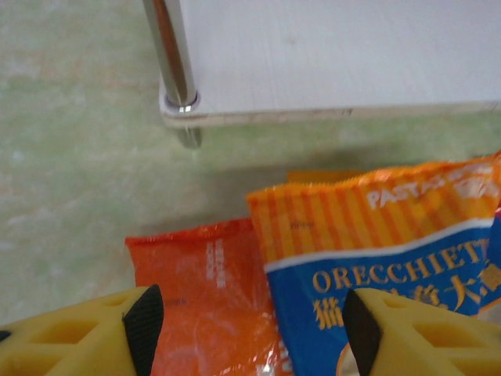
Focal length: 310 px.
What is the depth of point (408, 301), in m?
0.08
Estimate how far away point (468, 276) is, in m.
0.17
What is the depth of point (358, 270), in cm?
18.4
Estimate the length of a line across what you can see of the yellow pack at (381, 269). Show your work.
Physical span ≈ 12.5 cm
Endpoints: (270, 287), (487, 253)
Span in the image = √((487 − 270)² + (287 − 253)²) = 220 px
